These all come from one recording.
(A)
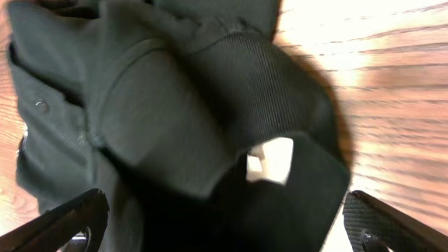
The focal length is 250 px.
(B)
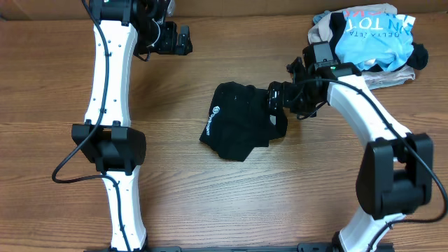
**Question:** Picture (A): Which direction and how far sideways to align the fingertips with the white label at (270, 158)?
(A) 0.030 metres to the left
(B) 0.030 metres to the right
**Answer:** B

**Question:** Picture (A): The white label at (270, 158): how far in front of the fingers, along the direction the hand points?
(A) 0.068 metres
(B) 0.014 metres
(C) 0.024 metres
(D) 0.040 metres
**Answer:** A

